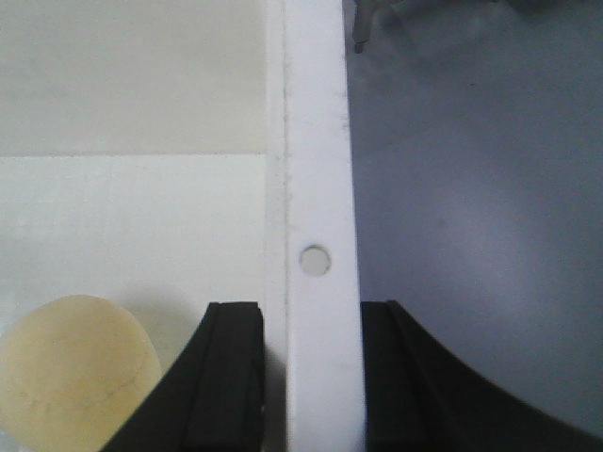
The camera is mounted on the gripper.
Prompt: In terms of distance from the camera, by what margin does point (465, 282) exceed point (283, 379)?
Response: about 97 cm

Prompt: Point (120, 183) is how far from the camera?
Response: about 33 cm

Prompt: Taking depth into account, what's the distance between point (120, 183) and point (253, 354)?
Response: about 28 cm

Prompt: What's the camera's distance to point (253, 354)?
Response: about 9 cm

Prompt: What is the distance between point (98, 65) and point (210, 389), measured point to point?
Response: about 18 cm

Prompt: What depth does the camera see point (210, 389) at?
Response: about 8 cm

Prompt: Tell me the distance from the camera to point (98, 65).
Response: about 21 cm

Prompt: please estimate depth for point (273, 379)
Response: about 10 cm

